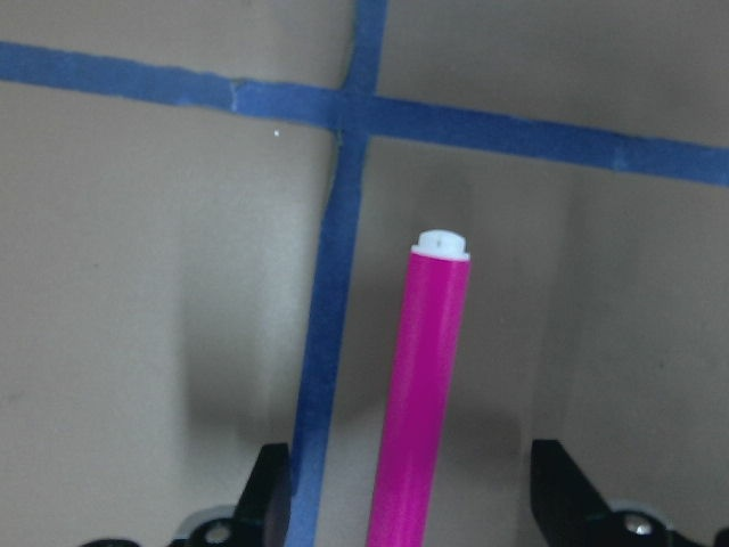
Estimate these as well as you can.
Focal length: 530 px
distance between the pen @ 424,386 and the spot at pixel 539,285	4.3 cm
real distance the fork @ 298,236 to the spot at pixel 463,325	No fork visible
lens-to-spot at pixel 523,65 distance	14.1 cm
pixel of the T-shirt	Can't see any T-shirt
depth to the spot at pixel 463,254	14.4 cm
